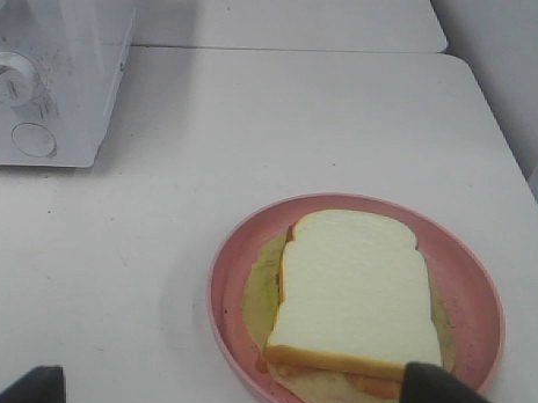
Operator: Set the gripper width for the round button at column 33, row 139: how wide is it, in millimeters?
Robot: around 35 millimeters
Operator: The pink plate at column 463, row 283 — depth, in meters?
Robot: around 0.429 meters
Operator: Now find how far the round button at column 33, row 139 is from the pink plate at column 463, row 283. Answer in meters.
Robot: around 0.367 meters
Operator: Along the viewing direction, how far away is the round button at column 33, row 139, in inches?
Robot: around 19.5 inches
